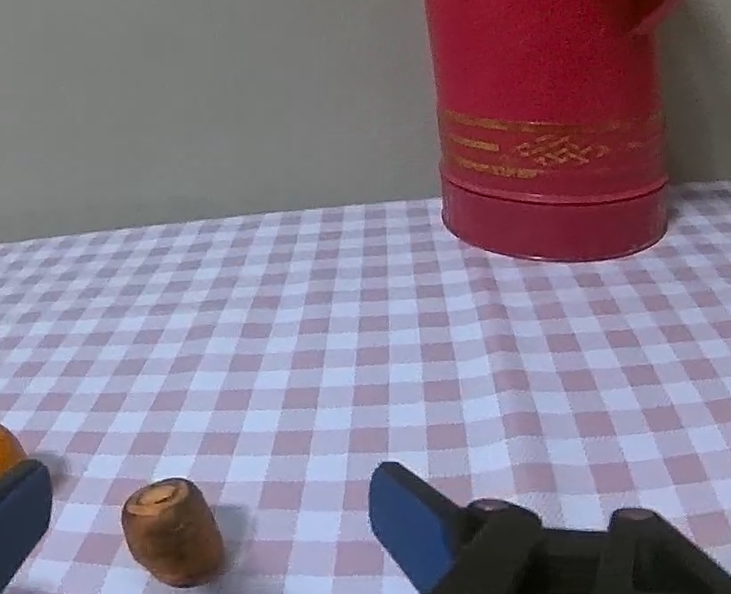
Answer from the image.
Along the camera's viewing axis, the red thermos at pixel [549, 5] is 31.1 cm out.
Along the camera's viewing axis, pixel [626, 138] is 34.4 cm out.
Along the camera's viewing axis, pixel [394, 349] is 30.4 cm out.
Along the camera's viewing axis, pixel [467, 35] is 34.5 cm out.
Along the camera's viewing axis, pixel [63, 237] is 49.5 cm out.
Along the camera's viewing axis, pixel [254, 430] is 26.0 cm out.
